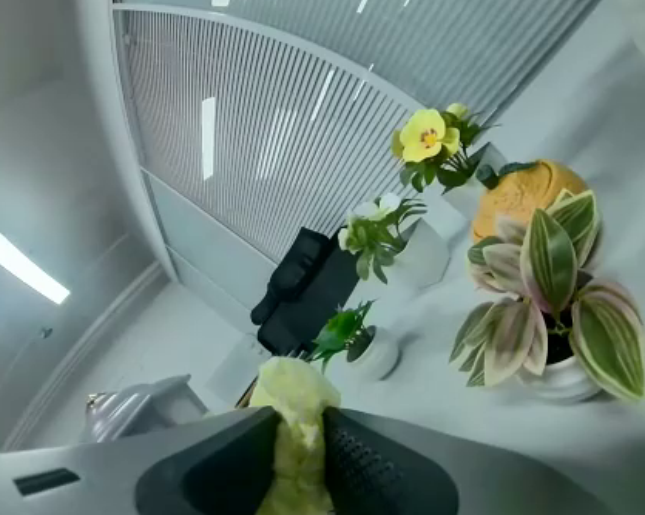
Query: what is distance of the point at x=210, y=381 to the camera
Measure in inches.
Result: 49.1 in.
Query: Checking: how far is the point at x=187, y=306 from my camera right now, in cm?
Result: 312.3 cm.
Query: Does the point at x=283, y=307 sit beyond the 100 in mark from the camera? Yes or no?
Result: No.
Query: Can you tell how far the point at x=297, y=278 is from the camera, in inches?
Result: 40.6 in.
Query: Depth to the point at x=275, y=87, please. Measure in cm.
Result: 71.8 cm.
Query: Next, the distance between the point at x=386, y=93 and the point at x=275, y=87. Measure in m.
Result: 0.378 m.
